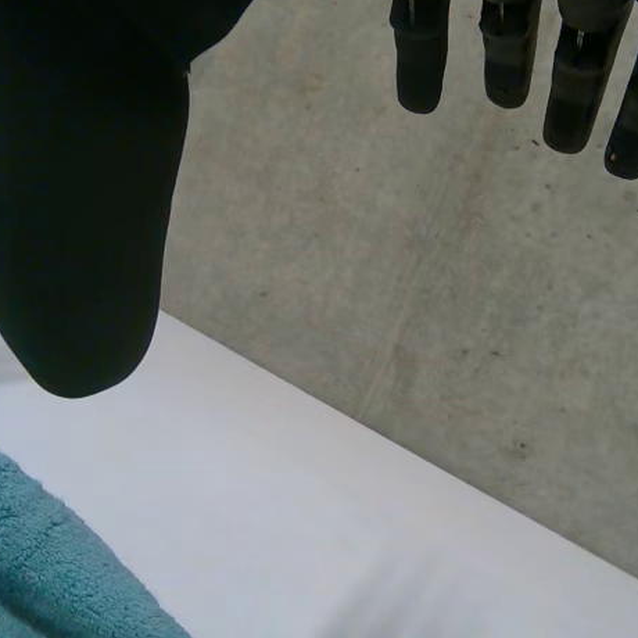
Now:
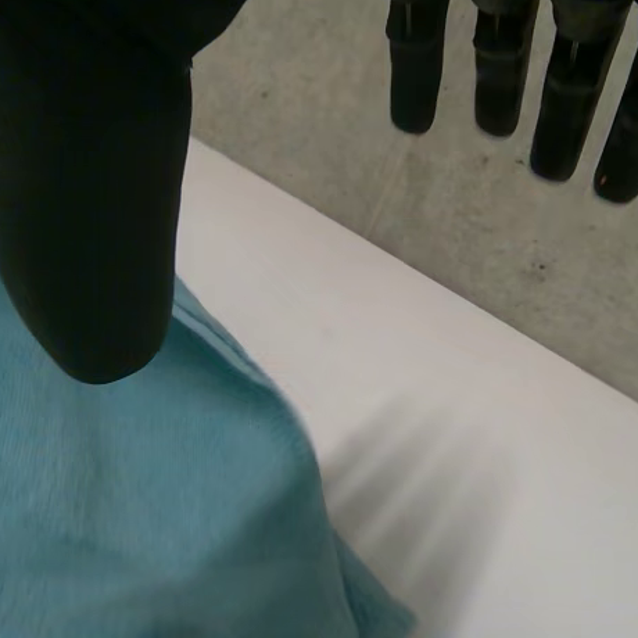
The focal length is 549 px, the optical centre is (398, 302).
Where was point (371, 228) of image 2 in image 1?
[363, 411]
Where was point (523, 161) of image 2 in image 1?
[497, 351]
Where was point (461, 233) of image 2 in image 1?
[447, 416]
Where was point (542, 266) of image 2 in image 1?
[523, 445]
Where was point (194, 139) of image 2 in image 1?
[195, 328]
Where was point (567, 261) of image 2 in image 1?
[545, 440]
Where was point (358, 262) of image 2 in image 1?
[357, 452]
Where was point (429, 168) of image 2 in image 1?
[415, 359]
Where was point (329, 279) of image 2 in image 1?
[335, 476]
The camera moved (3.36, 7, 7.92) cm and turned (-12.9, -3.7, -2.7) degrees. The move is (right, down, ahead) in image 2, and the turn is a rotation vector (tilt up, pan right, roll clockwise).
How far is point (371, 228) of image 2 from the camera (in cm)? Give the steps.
In image 1: (363, 411)
Lens distortion: small
Corrected for the turn = (363, 411) rotated by (12.9, 3.7, 2.7) degrees = (397, 285)
Disparity in y = 285 - 228 = 57 px
Pixels from centre = 285 - 302 = -17 px
Depth = (focal length × move down - pixels from centre × move ahead) / disparity = (549 × 7 - (-17) × 7.92) / 57 = (3843 - (-134.64)) / 57 = 3977.64 / 57 = 69.8 cm
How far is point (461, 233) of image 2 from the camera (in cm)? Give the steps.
In image 1: (447, 416)
Lens distortion: small
Corrected for the turn = (447, 416) rotated by (12.9, 3.7, 2.7) degrees = (479, 294)
Disparity in y = 294 - 233 = 61 px
Pixels from centre = 294 - 302 = -8 px
Depth = (focal length × move down - pixels from centre × move ahead) / disparity = (549 × 7 - (-8) × 7.92) / 61 = (3843 - (-63.36)) / 61 = 3906.36 / 61 = 64.0 cm
